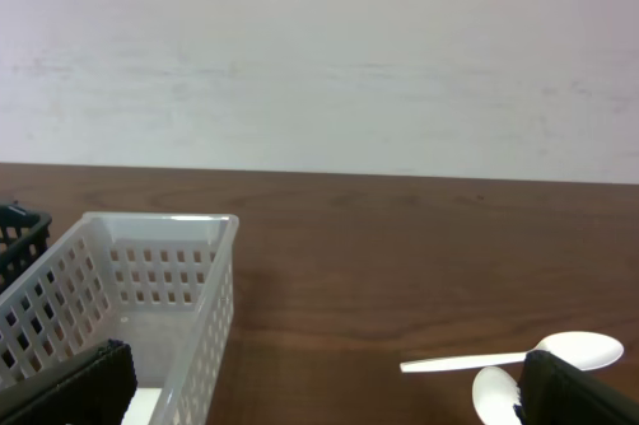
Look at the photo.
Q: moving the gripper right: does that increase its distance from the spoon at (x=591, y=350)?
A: No.
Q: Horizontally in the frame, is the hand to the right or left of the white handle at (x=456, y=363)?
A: Left.
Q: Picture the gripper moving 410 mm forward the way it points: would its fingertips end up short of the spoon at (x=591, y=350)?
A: No.
